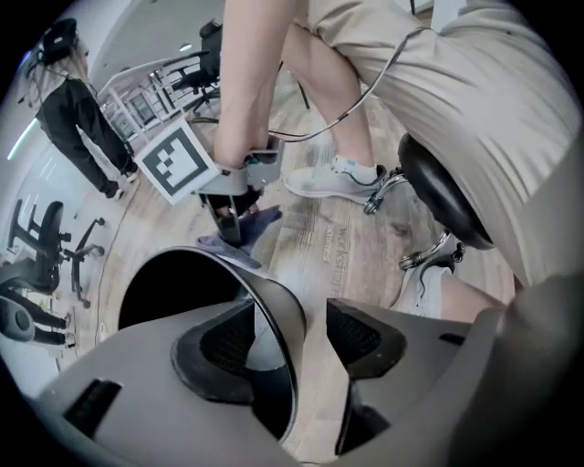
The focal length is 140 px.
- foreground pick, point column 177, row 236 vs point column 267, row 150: Point column 267, row 150.
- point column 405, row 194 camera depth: 400 mm.
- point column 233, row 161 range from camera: 139 mm.
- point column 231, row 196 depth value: 162 mm.
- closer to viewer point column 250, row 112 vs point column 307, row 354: Point column 250, row 112.
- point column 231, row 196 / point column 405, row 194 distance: 538 mm.
